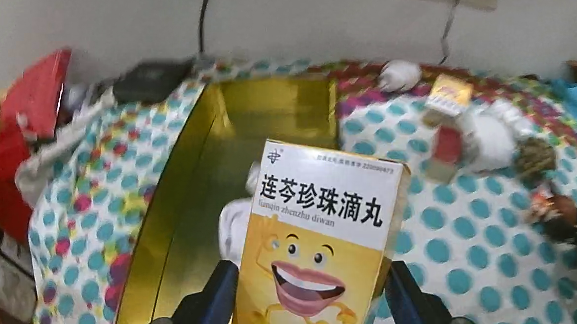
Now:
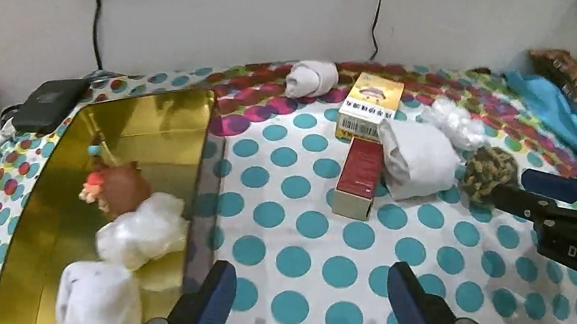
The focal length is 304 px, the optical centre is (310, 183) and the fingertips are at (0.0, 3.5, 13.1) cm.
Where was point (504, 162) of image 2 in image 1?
[546, 148]
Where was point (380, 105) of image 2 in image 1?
[456, 101]
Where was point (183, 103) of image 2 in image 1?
[306, 88]
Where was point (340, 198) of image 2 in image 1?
[431, 167]
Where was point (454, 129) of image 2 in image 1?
[509, 123]
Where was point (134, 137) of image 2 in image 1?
[260, 113]
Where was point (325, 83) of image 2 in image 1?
[411, 81]
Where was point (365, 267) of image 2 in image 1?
[449, 217]
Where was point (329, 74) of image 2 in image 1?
[414, 74]
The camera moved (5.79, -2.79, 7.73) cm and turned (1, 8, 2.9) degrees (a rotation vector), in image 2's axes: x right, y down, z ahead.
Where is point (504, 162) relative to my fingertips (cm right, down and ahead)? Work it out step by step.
Same point in image 1: (546, 148)
Lens distortion: too large to triangulate
Depth ≈ 21.3 cm
Right of the camera ≈ 15.9 cm
Down from the camera ≈ -1.8 cm
Offset = (right, down, depth) - fingertips = (15.9, -1.8, 21.3) - (0.0, 3.5, 13.1) = (15.9, -5.3, 8.2) cm
Between the fingers? no
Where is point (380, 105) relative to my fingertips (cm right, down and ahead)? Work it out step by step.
Same point in image 1: (456, 101)
Lens distortion: too large to triangulate
Depth ≈ 27.7 cm
Right of the camera ≈ 6.7 cm
Down from the camera ≈ -7.4 cm
Offset = (right, down, depth) - fingertips = (6.7, -7.4, 27.7) - (0.0, 3.5, 13.1) = (6.7, -10.9, 14.6) cm
Between the fingers? no
